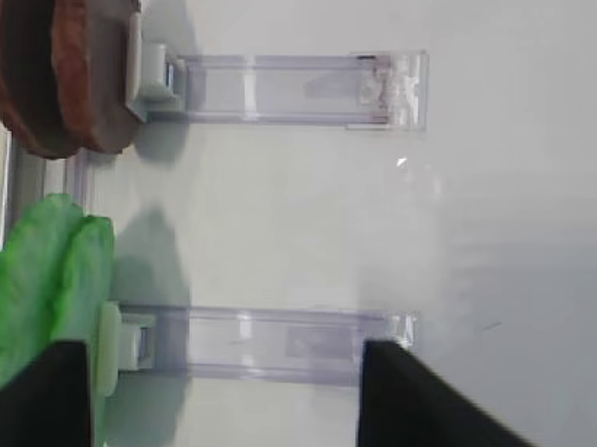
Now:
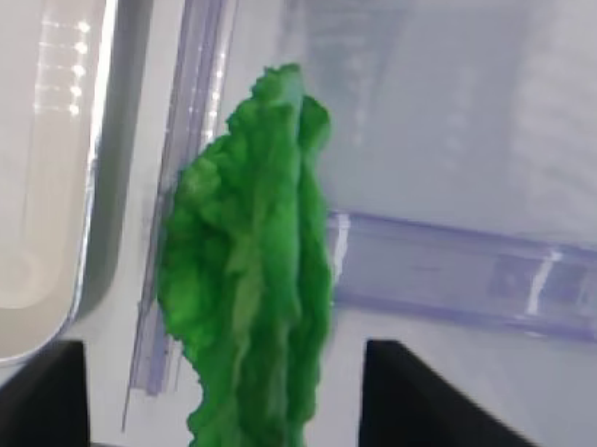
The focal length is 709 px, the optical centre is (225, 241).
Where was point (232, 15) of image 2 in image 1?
[90, 191]
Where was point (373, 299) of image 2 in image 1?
[206, 368]
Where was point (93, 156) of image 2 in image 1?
out of view
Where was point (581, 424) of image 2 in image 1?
out of view
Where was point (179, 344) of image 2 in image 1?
hidden
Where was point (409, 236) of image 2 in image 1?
[223, 319]
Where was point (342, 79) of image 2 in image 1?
[162, 220]
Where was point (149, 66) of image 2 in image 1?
hidden
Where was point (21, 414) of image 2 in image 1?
on the gripper
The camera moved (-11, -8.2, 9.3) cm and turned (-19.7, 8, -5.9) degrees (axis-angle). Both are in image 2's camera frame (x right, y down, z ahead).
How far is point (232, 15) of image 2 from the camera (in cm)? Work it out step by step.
In image 1: (90, 191)
Lens distortion: small
Without the rotation = (90, 191) rotated by (19.7, -8, 5.9) degrees = (-15, -100)
Disparity in x = -15 - 232 = -247 px
Pixels from centre = -15 - 225 = -240 px
Depth = (focal length * move right - pixels from centre * move ahead) / disparity = (709 * (-11) - (-240) * 9.3) / (-247) = (-7799 - (-2232)) / (-247) = -5567 / (-247) = 22.5 cm
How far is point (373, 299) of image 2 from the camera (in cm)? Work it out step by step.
In image 1: (206, 368)
Lens distortion: small
Without the rotation = (206, 368) rotated by (19.7, -8, 5.9) degrees = (105, 114)
Disparity in x = 105 - 373 = -268 px
Pixels from centre = 105 - 225 = -120 px
Depth = (focal length * move right - pixels from centre * move ahead) / disparity = (709 * (-11) - (-120) * 9.3) / (-268) = (-7799 - (-1116)) / (-268) = -6683 / (-268) = 24.9 cm
